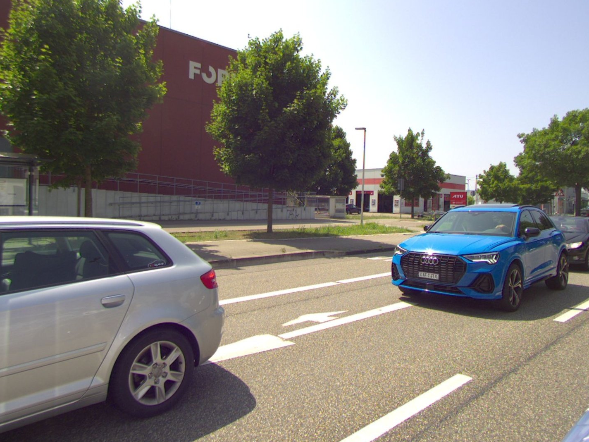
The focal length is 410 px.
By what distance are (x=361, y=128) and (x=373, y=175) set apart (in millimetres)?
45404

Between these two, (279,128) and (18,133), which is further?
(279,128)

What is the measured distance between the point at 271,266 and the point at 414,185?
32.3m

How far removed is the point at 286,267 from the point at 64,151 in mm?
7400

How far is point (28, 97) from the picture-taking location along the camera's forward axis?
10216 millimetres

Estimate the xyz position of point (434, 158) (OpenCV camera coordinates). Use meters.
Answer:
(13.43, -5.84, 40.30)

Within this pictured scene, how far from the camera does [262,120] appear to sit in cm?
1595

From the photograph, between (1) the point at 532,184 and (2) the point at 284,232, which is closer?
(2) the point at 284,232

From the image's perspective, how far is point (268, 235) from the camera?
16.6 metres

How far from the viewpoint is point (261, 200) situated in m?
27.9

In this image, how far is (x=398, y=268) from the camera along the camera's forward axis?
7.01 meters

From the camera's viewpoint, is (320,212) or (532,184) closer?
(320,212)

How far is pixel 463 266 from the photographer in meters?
6.16

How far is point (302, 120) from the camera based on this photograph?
15.9m

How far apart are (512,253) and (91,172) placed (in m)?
12.3

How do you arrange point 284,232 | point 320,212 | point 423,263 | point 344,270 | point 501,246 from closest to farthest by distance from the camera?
1. point 501,246
2. point 423,263
3. point 344,270
4. point 284,232
5. point 320,212

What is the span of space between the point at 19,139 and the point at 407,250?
405 inches

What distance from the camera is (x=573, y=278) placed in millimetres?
9283

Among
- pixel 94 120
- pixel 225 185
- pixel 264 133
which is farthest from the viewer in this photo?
pixel 225 185

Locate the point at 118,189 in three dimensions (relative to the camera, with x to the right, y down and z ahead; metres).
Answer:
(-10.76, -1.84, 24.35)

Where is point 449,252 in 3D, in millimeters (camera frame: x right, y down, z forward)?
(2289, 436, 6247)

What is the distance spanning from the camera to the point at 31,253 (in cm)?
313

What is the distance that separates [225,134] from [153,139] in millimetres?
10094
